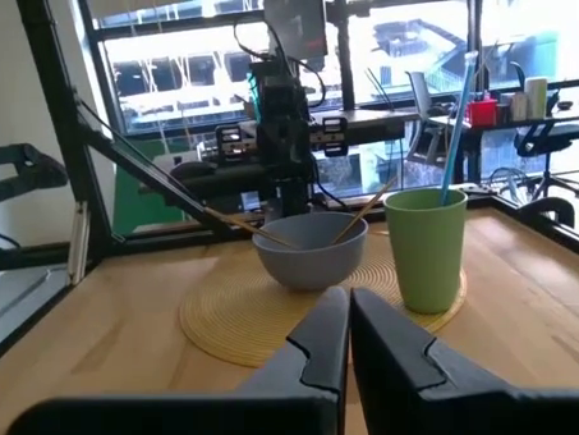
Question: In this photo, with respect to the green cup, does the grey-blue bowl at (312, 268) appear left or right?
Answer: Left

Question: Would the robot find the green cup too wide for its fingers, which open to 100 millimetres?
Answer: No

